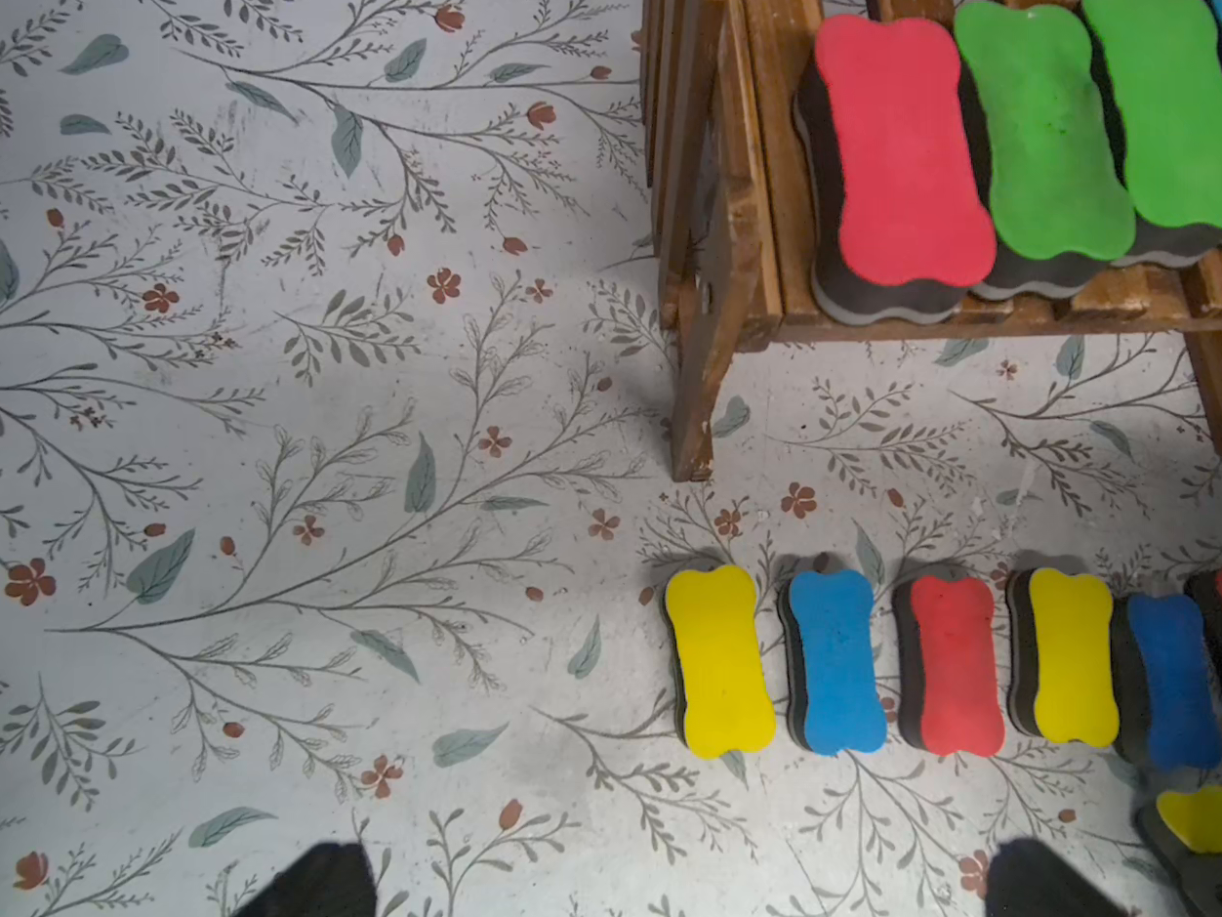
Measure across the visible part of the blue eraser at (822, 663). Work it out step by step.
True size ≈ 3.5 cm
Opposite edges: (792, 665), (873, 660)
Apparent size = √((873 - 792)² + (665 - 660)²) = 81 px
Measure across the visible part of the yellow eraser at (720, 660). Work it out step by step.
True size ≈ 3.4 cm
Opposite edges: (679, 667), (759, 655)
Apparent size = √((759 - 679)² + (667 - 655)²) = 81 px
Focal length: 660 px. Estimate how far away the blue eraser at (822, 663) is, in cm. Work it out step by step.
Distance = focal length × true size / apparent size = 660 × 3.5 / 81 = 28.5 cm
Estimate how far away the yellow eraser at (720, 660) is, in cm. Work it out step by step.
Distance = focal length × true size / apparent size = 660 × 3.4 / 81 = 27.7 cm
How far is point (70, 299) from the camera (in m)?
0.300
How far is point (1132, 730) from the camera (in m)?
0.284
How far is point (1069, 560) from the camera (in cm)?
31.7
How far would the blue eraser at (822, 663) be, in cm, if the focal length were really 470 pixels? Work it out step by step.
Distance = focal length × true size / apparent size = 470 × 3.5 / 81 = 20.3 cm
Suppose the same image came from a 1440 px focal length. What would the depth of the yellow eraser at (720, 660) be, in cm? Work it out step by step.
Distance = focal length × true size / apparent size = 1440 × 3.4 / 81 = 60.4 cm
